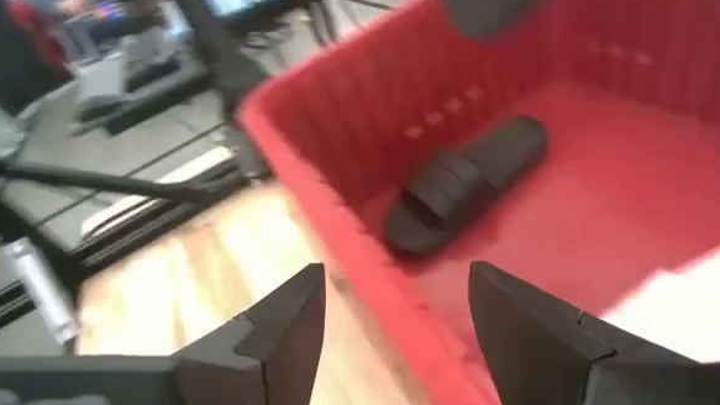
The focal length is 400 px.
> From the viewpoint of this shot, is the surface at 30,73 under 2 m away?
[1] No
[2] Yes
1
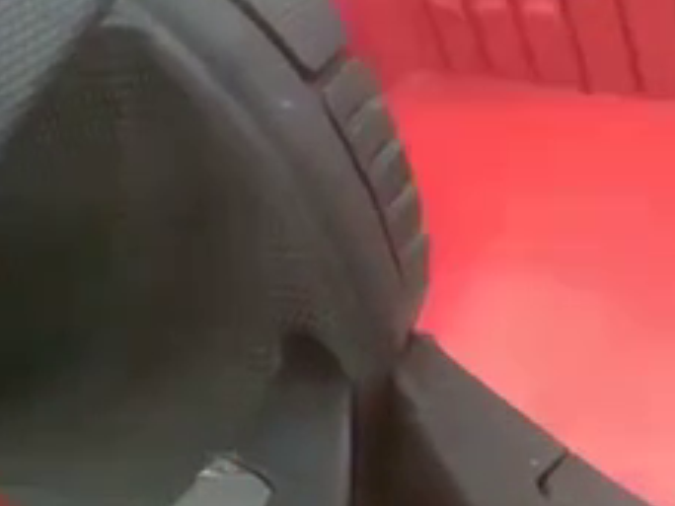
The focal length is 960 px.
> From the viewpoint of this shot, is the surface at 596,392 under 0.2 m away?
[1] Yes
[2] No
2
